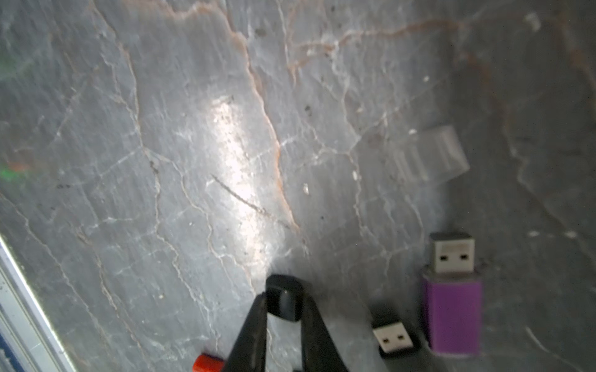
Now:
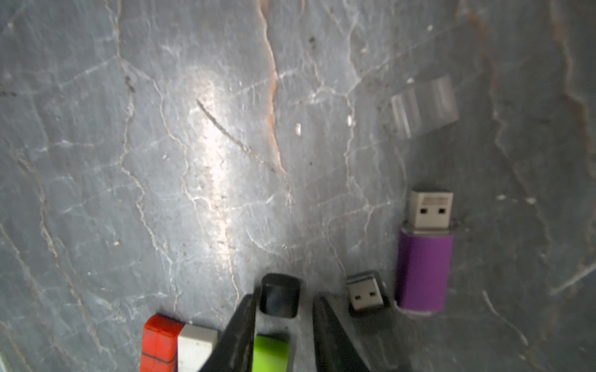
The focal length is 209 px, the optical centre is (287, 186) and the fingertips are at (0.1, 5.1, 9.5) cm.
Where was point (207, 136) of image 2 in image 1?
[224, 203]
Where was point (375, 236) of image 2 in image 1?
[396, 280]
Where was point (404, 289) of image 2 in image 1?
[433, 333]
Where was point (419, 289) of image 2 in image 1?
[449, 334]
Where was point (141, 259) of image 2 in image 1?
[183, 308]
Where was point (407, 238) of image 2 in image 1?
[429, 285]
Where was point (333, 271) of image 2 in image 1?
[359, 313]
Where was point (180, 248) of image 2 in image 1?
[214, 298]
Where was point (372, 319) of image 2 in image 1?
[403, 360]
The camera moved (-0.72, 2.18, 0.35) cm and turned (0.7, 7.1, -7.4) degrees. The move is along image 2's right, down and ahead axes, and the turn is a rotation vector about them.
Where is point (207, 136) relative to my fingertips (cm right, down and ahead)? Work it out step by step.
In image 1: (224, 203)
Lens distortion: small
Without the rotation = (224, 203) rotated by (-0.7, -7.1, 7.4) degrees = (193, 196)
Disparity in y = 196 - 136 = 60 px
Pixels from centre = 196 - 186 = 10 px
Depth = (focal length * move down - pixels from centre * move ahead) / disparity = (209 * 2.18 - 10 * 0.35) / 60 = (455.62 - 3.5) / 60 = 452.12 / 60 = 7.5 cm
Right of the camera = (x - centre x) * depth / focal length = (207 - 287) * 7.5 / 209 = -2.9 cm
Down from the camera = (y - centre y) * depth / focal length = (136 - 186) * 7.5 / 209 = -1.8 cm
Offset = (right, down, depth) - fingertips = (-2.9, -1.8, 7.5) - (0.1, 5.1, 9.5) = (-3.0, -6.9, -2.0) cm
Between the fingers? no
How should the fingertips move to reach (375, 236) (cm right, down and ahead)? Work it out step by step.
In image 1: (396, 280)
Lens distortion: small
Without the rotation = (396, 280) rotated by (-0.7, -7.1, 7.4) degrees = (353, 289)
Disparity in y = 289 - 236 = 53 px
Pixels from centre = 289 - 186 = 103 px
Depth = (focal length * move down - pixels from centre * move ahead) / disparity = (209 * 2.18 - 103 * 0.35) / 53 = (455.62 - 36.05) / 53 = 419.57 / 53 = 7.9 cm
Right of the camera = (x - centre x) * depth / focal length = (375 - 287) * 7.9 / 209 = 3.3 cm
Down from the camera = (y - centre y) * depth / focal length = (236 - 186) * 7.9 / 209 = 1.9 cm
Offset = (right, down, depth) - fingertips = (3.3, 1.9, 7.9) - (0.1, 5.1, 9.5) = (3.2, -3.2, -1.6) cm
Between the fingers? no
